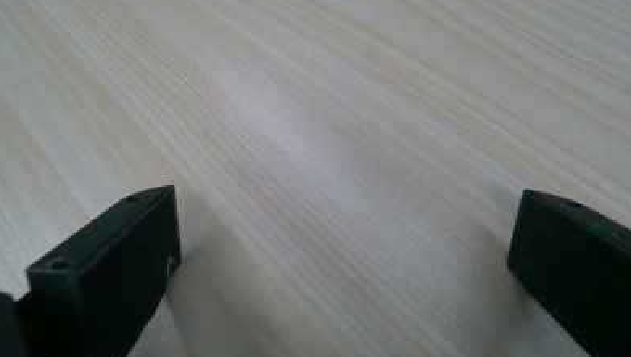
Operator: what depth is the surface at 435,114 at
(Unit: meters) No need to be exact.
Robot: It's about 0.12 meters away.
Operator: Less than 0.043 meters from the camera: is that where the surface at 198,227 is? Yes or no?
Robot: No
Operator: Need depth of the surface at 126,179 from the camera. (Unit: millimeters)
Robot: Estimated at 109 millimeters.
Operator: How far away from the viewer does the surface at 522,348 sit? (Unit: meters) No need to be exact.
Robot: Looks like 0.09 meters.
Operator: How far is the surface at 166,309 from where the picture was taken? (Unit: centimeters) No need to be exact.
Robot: It's about 9 centimeters away.
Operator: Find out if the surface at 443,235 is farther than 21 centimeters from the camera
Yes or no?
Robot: No
